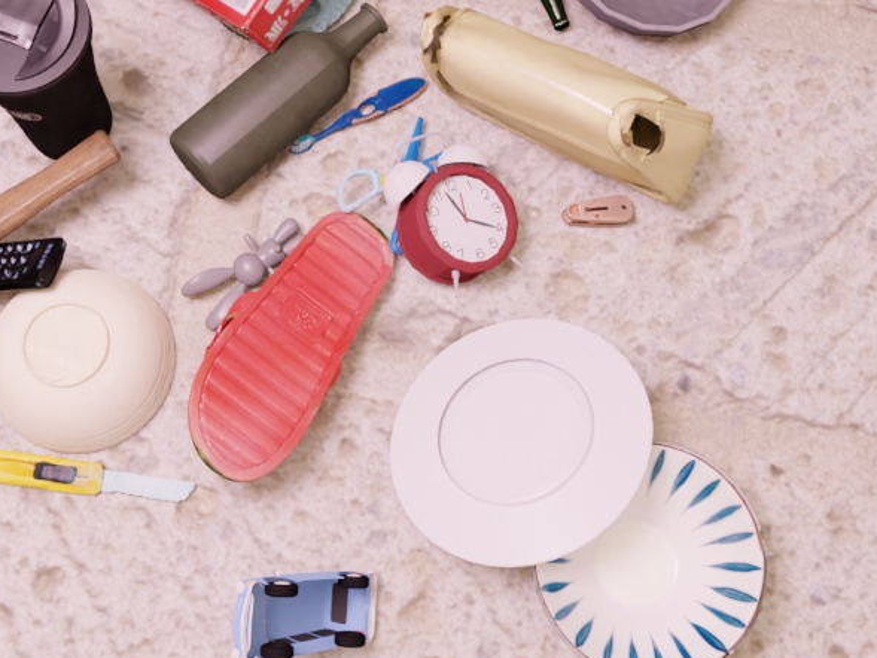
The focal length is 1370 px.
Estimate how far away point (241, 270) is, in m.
1.11
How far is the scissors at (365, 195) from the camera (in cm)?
115.0
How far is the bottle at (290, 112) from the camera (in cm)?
115.2
